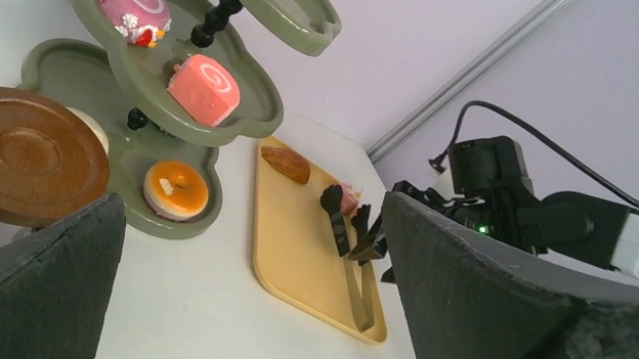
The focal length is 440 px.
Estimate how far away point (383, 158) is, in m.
1.05
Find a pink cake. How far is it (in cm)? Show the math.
Location: (203, 86)
Edge pixels: (182, 65), (229, 114)
Apparent size = sqrt((229 - 182)^2 + (114 - 65)^2) = 68 px
Physical size: about 5.7 cm
Distance = focal length * physical size / apparent size = 440 * 5.7 / 68 = 36.9 cm
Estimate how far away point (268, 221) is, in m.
0.58
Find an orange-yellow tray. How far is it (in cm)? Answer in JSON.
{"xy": [299, 268], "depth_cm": 56.0}
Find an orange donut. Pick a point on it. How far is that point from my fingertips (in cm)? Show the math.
Where the fingertips would meet: pixel (253, 204), depth: about 14.9 cm
Orange donut: pixel (175, 186), depth: about 45.5 cm
Ahead = object depth - fingertip depth = 45.5 - 14.9 = 30.6 cm
Right of the fingertips: about -8.4 cm
Down from the fingertips: about 1.8 cm
Total distance = sqrt(ahead^2 + right^2 + down^2) = sqrt(30.6^2 + (-8.4)^2 + 1.8^2) = 31.8 cm
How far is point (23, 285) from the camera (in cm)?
8.5
